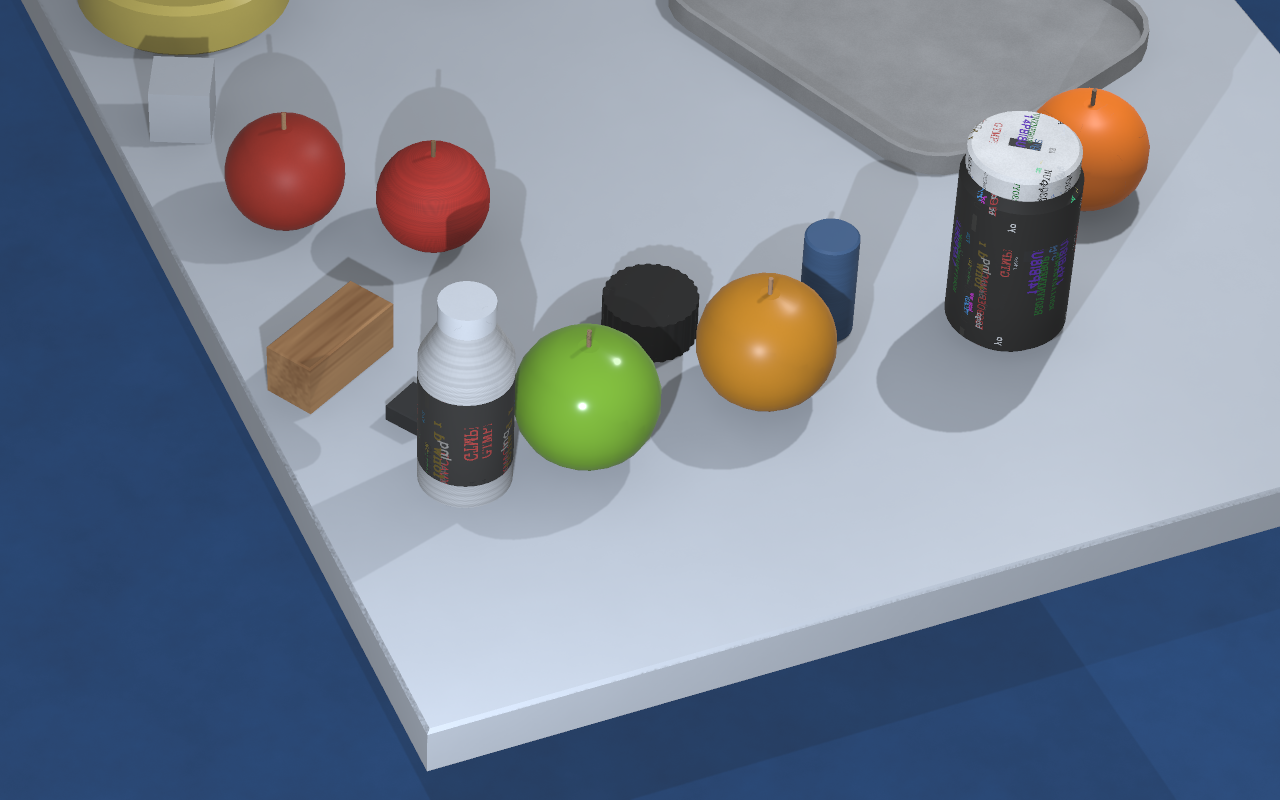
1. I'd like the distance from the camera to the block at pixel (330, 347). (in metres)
About 2.3 m.
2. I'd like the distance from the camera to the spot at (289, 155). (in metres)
About 2.4 m.
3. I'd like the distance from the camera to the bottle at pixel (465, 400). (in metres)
About 2.2 m.
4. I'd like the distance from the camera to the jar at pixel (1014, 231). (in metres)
About 2.3 m.
